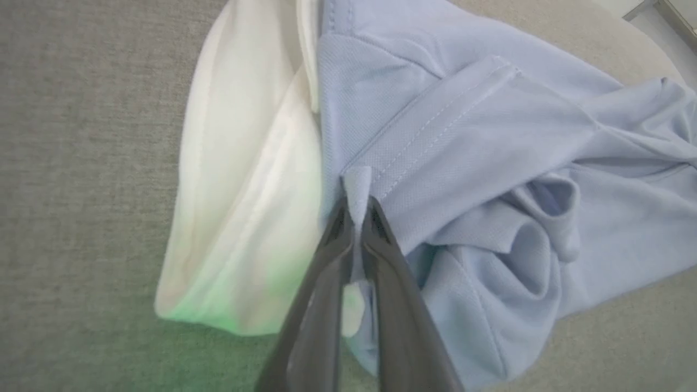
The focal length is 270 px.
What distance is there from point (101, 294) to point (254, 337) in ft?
0.166

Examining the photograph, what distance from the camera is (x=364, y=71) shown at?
0.111 m

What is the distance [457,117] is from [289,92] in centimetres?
7.3

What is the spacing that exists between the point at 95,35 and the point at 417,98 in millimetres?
135

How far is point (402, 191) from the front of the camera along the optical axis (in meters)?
0.105

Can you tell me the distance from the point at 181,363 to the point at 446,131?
0.432 feet

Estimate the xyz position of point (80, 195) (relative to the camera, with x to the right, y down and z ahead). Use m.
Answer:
(-0.089, 0.003, 0.086)

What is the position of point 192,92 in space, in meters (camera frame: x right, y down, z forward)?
(-0.061, -0.037, 0.104)

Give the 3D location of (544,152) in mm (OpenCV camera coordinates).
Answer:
(86, -15, 114)

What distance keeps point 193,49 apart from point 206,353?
119 mm

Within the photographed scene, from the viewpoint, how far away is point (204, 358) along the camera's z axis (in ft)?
0.287

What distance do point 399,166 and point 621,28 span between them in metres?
0.456

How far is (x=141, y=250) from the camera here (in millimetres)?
88

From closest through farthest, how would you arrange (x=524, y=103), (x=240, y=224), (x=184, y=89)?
(x=240, y=224) < (x=184, y=89) < (x=524, y=103)

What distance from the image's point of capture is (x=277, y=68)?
11.1cm

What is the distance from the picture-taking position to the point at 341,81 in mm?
106

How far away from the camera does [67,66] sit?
0.094 meters

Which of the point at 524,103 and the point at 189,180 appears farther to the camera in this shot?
the point at 524,103

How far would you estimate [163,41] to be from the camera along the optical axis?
10.9cm

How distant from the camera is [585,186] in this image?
0.149m

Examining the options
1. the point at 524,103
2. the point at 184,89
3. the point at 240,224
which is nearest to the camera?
the point at 240,224

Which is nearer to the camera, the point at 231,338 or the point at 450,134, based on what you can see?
the point at 231,338
